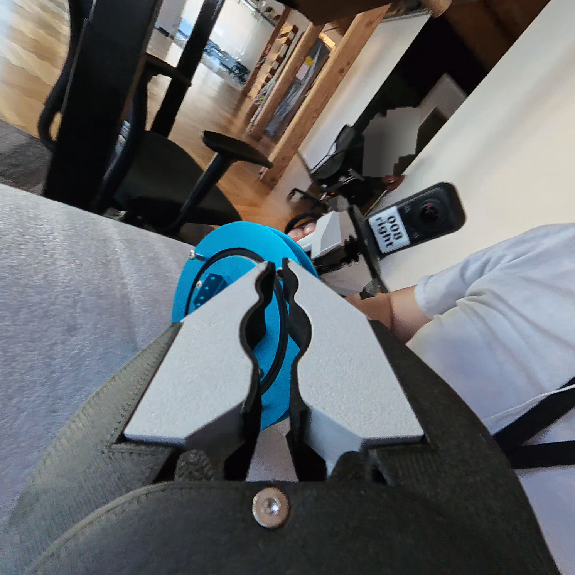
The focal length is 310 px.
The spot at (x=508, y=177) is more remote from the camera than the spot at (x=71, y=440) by 249 cm.
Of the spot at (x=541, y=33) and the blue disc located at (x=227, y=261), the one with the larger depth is the spot at (x=541, y=33).
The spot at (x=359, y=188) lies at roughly 376 cm from the camera.
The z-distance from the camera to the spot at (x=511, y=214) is 239 cm.
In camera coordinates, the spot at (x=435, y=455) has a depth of 6 cm.
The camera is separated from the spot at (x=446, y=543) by 5 cm.
